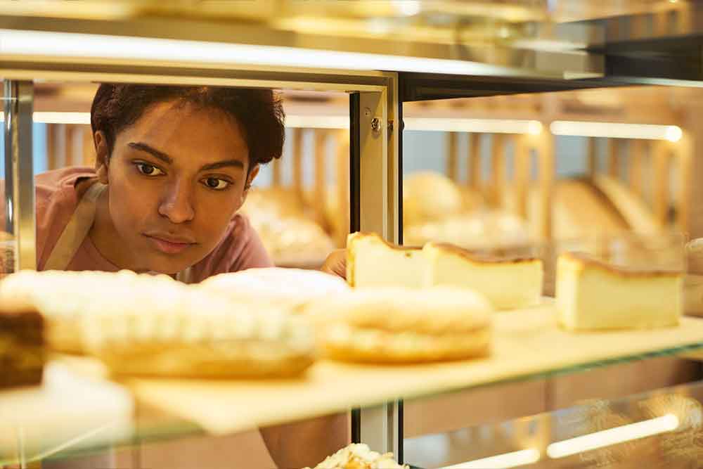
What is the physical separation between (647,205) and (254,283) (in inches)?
88.6

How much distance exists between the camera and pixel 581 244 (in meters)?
2.84

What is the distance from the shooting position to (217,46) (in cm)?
84

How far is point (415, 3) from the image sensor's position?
0.80 metres

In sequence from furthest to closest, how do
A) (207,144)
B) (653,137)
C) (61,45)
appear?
(653,137)
(207,144)
(61,45)

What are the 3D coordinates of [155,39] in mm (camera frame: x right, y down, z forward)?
(-187, -186, 823)

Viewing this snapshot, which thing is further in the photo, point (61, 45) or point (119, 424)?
point (61, 45)

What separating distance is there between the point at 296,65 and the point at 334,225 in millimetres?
1069

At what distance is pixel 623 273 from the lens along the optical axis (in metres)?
0.92

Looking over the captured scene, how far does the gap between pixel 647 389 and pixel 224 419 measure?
2.96 ft

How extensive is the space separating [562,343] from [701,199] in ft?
1.76

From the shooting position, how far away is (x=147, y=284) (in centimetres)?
77

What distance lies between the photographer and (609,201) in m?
2.93

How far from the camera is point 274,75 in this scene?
1.06 meters

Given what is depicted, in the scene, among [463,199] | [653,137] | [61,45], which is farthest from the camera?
[463,199]

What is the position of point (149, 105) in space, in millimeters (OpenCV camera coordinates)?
(-247, -158, 1057)

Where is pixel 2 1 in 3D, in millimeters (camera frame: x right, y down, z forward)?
(-297, -198, 735)

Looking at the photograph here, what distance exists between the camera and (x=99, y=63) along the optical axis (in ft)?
3.05

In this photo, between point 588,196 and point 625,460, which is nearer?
point 625,460

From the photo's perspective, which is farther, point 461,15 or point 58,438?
point 461,15

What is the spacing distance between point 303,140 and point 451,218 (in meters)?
1.53

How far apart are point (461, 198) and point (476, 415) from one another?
73 cm

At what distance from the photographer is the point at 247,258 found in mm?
1211
